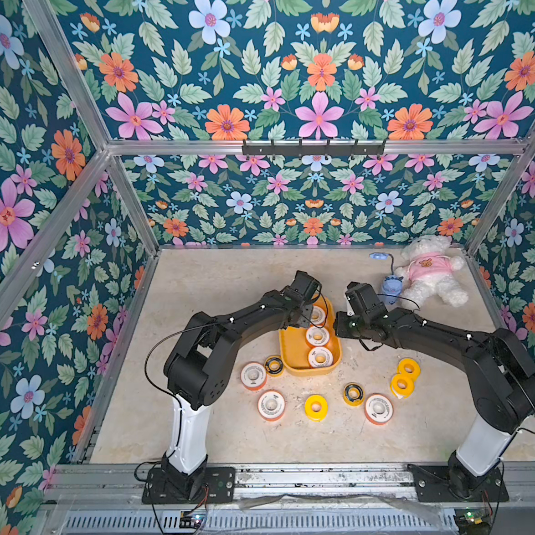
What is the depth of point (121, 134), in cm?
92.9
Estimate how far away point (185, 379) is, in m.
0.527
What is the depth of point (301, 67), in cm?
80.2
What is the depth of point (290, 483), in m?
0.765
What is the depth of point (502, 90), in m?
0.845
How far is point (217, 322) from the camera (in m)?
0.562
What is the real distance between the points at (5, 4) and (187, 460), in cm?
94.1
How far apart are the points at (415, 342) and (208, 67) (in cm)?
77.9
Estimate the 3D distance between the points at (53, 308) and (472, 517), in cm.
105.6
